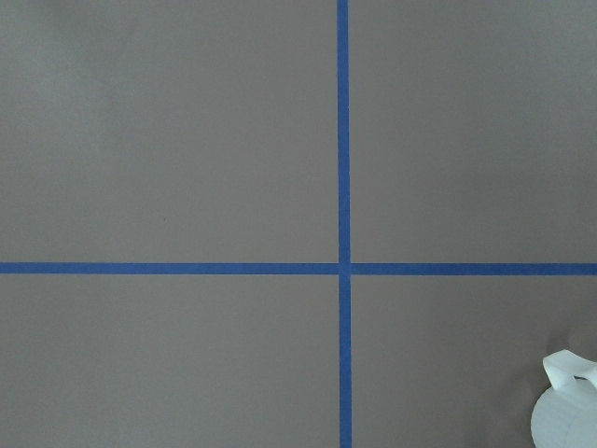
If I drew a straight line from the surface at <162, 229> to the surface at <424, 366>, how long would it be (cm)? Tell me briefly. Straight-line distance, the surface at <162, 229> to the surface at <424, 366>: 25.3cm.
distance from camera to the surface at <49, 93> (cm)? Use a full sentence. The estimated depth of the surface at <49, 93> from the camera is 40.0cm.
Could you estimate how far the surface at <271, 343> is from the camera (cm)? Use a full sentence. From the lens, the surface at <271, 343> is about 37.0cm away.
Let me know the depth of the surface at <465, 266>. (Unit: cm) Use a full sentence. In camera coordinates, the surface at <465, 266> has a depth of 36.6cm.
